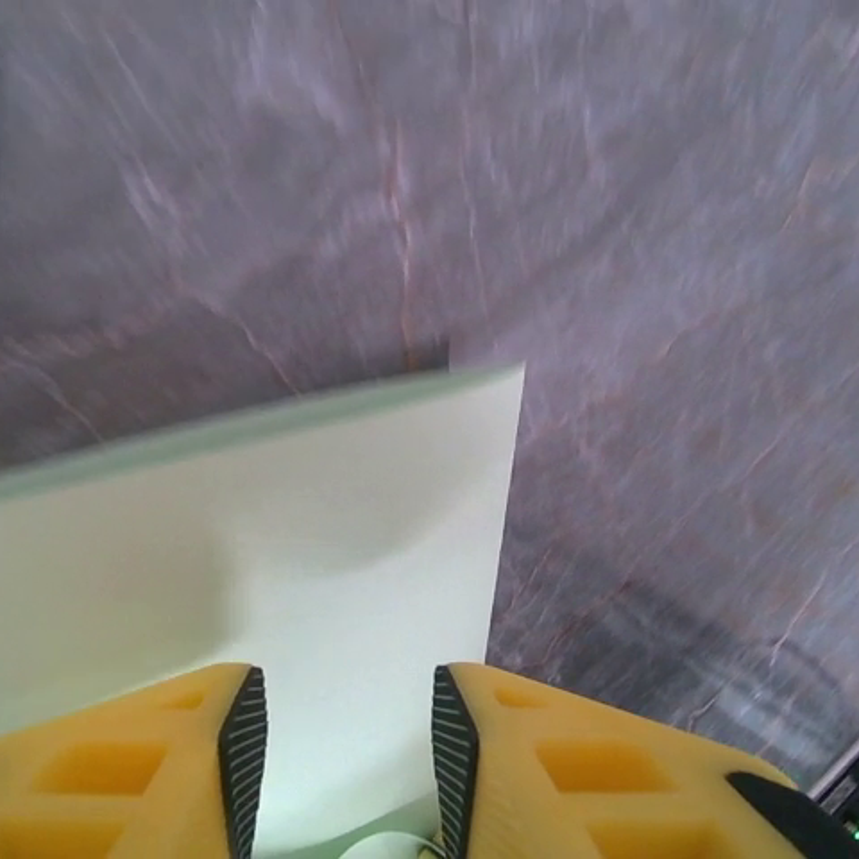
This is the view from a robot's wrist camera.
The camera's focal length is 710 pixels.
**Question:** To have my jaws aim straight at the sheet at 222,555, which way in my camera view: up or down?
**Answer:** Up

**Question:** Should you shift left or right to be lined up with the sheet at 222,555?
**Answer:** Left

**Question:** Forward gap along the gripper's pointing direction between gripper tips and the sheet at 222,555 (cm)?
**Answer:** Approximately 0.6 cm

